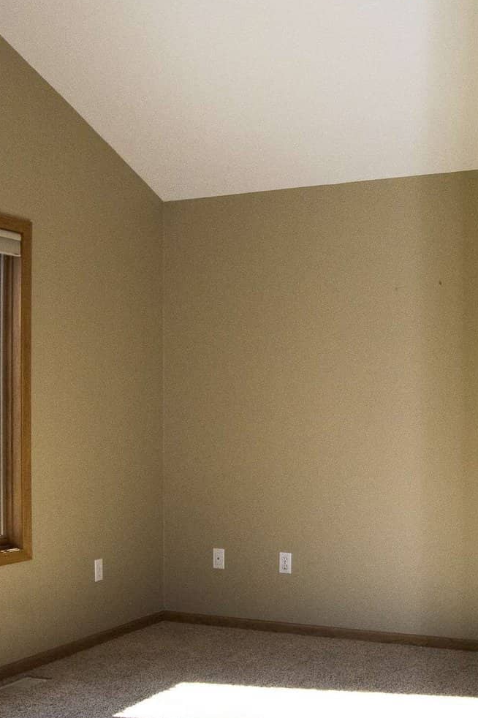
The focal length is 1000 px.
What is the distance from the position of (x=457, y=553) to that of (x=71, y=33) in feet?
9.74

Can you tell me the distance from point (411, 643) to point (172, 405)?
1766mm

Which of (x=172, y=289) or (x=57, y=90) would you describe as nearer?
(x=57, y=90)

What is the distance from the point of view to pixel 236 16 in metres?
4.09

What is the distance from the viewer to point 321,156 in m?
5.00

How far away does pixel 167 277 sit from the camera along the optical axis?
5.56 m

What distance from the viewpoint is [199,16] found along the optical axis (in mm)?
4110

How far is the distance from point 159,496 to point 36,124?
2104 millimetres

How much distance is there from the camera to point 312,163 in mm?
5067

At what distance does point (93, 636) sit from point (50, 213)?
2.02m

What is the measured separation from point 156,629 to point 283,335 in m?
1.67

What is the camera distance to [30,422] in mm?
4387

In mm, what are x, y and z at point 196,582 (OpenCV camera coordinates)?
(-231, 1206, 5381)

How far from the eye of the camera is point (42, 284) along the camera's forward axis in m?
4.52

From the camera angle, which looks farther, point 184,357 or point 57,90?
point 184,357

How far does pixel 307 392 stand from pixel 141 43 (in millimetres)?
1925

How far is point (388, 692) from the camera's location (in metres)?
4.09

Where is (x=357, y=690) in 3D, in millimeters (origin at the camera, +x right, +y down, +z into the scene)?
(482, 1357, 4104)

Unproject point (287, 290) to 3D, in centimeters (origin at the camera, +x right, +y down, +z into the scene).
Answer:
(25, -36, 527)

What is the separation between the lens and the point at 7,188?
430 centimetres
